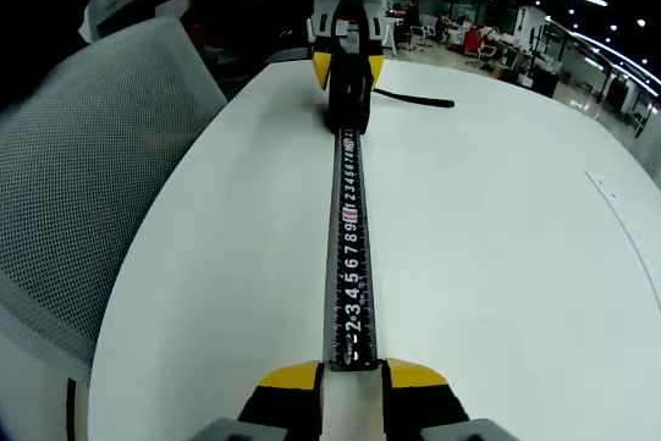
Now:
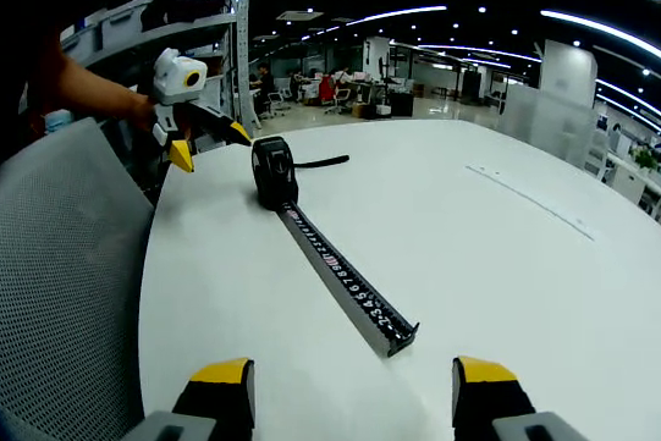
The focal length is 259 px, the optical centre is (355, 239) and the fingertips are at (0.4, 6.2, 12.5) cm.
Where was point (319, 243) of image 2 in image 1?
[353, 188]
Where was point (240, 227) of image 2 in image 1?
[292, 146]
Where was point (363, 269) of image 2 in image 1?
[379, 240]
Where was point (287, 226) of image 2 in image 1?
[335, 157]
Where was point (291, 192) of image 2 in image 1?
[360, 119]
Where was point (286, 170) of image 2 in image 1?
[358, 92]
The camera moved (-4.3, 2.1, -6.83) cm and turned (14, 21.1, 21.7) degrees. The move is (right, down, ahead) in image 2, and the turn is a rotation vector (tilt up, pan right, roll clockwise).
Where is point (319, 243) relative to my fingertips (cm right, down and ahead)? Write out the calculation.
Same point in image 1: (353, 188)
Lens distortion: small
Without the rotation = (353, 188) rotated by (-14, -21.1, -21.7) degrees = (247, 273)
Shift in x = 247 − 319 = -72 px
Pixels from centre = 247 − 355 = -108 px
Depth = (focal length × move right − pixels from centre × move ahead) ÷ shift = (259 × (-4.3) − (-108) × (-6.83)) ÷ (-72) = (-1113.7 − 737.64) ÷ (-72) = -1851.34 ÷ (-72) = 25.7 cm
Right of the camera = (x − centre x) × depth ÷ focal length = (319 − 355) × 25.7 ÷ 259 = -3.6 cm
Down from the camera = (y − centre y) × depth ÷ focal length = (243 − 239) × 25.7 ÷ 259 = 0.4 cm
Offset = (right, down, depth) − fingertips = (-3.6, 0.4, 25.7) − (0.4, 6.2, 12.5) = (-4.0, -5.8, 13.2) cm
Would closing now pinch that exact spot? no
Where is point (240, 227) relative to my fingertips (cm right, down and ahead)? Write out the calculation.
Same point in image 1: (292, 146)
Lens distortion: small
Without the rotation = (292, 146) rotated by (-14, -21.1, -21.7) degrees = (159, 254)
Shift in x = 159 − 240 = -81 px
Pixels from centre = 159 − 355 = -196 px
Depth = (focal length × move right − pixels from centre × move ahead) ÷ shift = (259 × (-4.3) − (-196) × (-6.83)) ÷ (-81) = (-1113.7 − 1338.68) ÷ (-81) = -2452.38 ÷ (-81) = 30.3 cm
Right of the camera ≈ -14.5 cm
Down from the camera ≈ -1.5 cm
Offset = (right, down, depth) − fingertips = (-14.5, -1.5, 30.3) − (0.4, 6.2, 12.5) = (-14.9, -7.7, 17.8) cm
Would closing now pinch that exact spot? no
